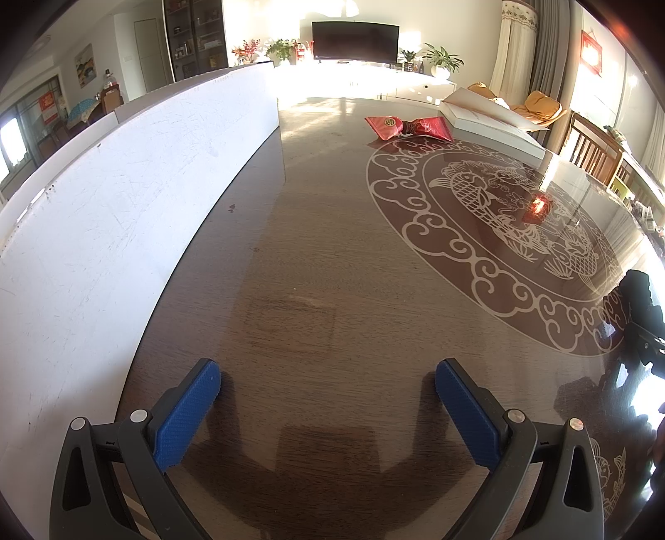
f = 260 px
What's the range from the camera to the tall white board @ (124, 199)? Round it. 4 inches.
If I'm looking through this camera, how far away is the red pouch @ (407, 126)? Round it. 11 inches.
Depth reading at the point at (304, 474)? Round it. 3 inches.
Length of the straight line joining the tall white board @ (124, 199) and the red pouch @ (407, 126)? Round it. 12 inches.
